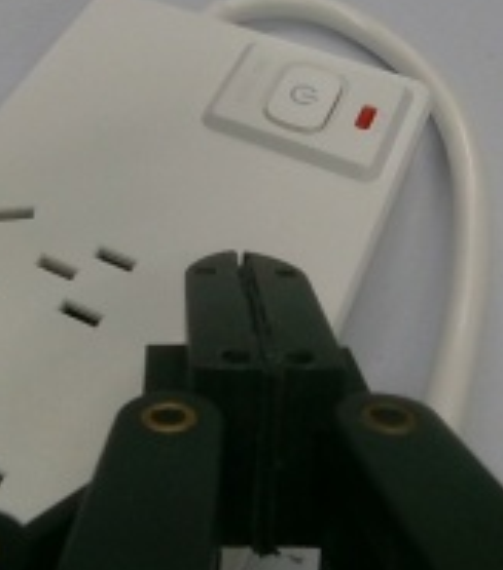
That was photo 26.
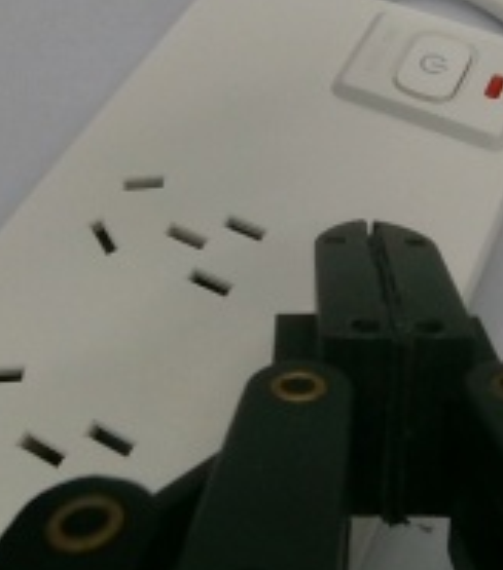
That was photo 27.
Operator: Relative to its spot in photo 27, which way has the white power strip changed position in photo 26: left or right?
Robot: Left
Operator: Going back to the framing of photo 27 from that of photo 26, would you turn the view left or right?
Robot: Left
